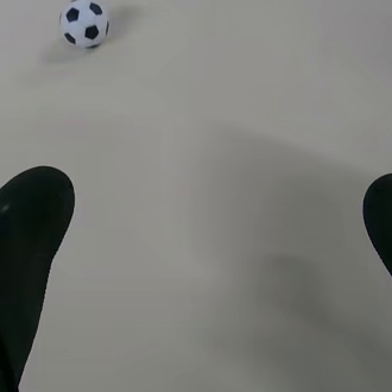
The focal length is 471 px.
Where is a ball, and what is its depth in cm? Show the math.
Pixel: (83, 21)
Edge pixels: (60, 23), (109, 23)
Apparent size = 109 - 60 = 49 px
True size: about 2.7 cm
Distance from the camera = focal length * true size / apparent size = 471 * 2.7 / 49 = 26.0 cm
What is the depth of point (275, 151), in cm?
15.9
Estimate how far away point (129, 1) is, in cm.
26.5
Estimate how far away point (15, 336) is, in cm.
7.2
